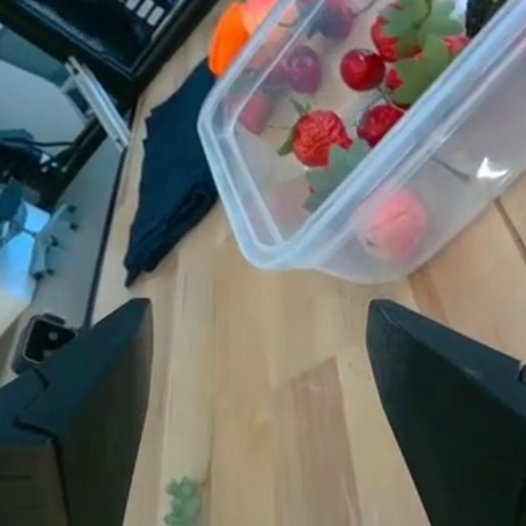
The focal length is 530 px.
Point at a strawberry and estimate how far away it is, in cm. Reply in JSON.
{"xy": [318, 132], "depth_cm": 27.4}
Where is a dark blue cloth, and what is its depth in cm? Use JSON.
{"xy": [178, 186], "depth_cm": 45.8}
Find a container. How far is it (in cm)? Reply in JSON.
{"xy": [510, 95], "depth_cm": 17.1}
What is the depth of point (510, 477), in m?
0.065
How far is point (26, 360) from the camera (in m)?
0.454
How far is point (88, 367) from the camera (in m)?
0.074
